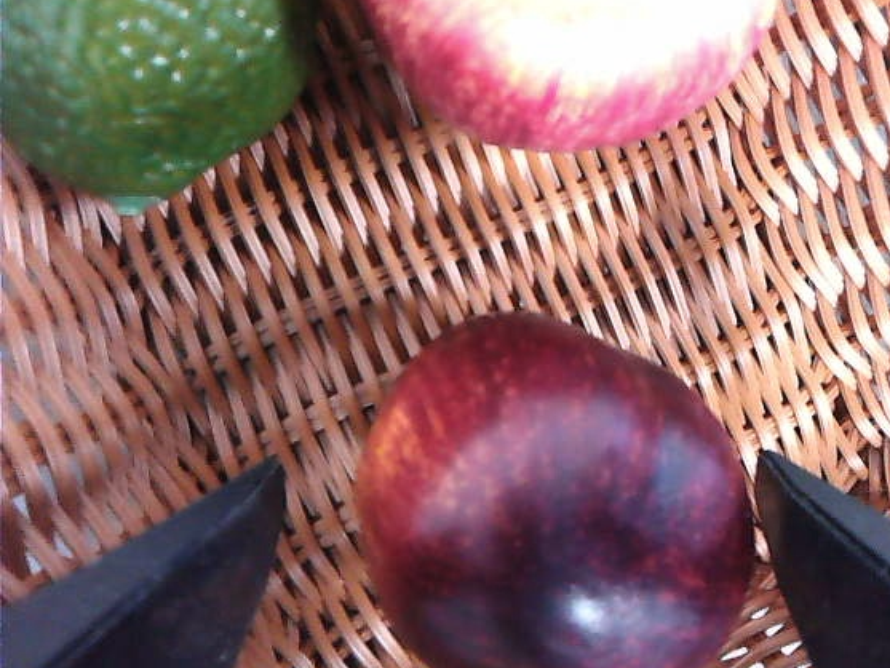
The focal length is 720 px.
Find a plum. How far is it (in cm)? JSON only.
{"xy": [552, 507], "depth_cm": 9.8}
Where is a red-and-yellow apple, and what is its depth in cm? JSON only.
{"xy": [574, 21], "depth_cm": 9.5}
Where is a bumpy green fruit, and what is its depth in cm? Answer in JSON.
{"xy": [144, 55], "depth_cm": 10.4}
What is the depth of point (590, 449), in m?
0.10
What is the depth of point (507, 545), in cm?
9.7
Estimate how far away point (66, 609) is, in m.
0.08
